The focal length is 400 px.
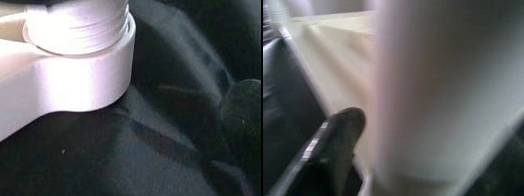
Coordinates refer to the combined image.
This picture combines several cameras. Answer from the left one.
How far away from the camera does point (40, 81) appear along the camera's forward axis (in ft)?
0.602

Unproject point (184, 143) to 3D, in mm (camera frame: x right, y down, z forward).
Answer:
(24, 21, 188)

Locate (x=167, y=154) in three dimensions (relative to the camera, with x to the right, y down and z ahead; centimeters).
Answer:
(1.6, 2.5, 18.4)

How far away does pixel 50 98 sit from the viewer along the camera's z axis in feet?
0.626

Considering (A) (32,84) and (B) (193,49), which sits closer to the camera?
(A) (32,84)

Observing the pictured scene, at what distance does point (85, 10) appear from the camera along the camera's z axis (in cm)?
15.3

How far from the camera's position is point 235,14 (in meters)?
0.256

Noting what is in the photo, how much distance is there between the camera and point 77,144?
18.6 centimetres

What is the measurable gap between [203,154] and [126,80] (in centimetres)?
5.1

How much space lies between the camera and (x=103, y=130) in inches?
7.58

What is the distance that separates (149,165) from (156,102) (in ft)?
0.121

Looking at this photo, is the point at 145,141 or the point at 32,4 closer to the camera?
the point at 32,4

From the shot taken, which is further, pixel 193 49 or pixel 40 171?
pixel 193 49

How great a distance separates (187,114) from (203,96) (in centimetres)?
1.4

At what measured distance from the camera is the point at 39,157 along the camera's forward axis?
17.9cm

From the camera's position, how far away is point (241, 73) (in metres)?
0.223
